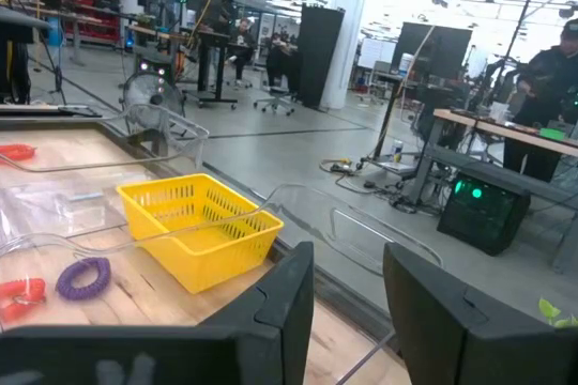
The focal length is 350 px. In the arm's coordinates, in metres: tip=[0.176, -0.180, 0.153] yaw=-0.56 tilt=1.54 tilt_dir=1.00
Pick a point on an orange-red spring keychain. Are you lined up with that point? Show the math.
Orange-red spring keychain: pixel (20, 290)
Spot straight below the gripper: below the image
Error right in the image: about -0.216 m
Error up in the image: about 0.138 m
Image right, in the arm's axes = (cos(yaw), sin(yaw)) = (cos(-0.56), sin(-0.56)) = (0.847, -0.531)
Image up, in the arm's axes = (-sin(yaw), cos(yaw)) = (0.531, 0.847)
Move = error right * image right + error up * image up = -0.216 * (0.847, -0.531) + 0.138 * (0.531, 0.847) = (-0.110, 0.232) m
Goal = tip + move = (0.176, -0.180) + (-0.110, 0.232) = (0.066, 0.052) m
Distance to move = sqrt((-0.110)^2 + 0.232^2) = 0.257 m
Lined up (within 0.02 m)? 0.257 >= 0.02, so no
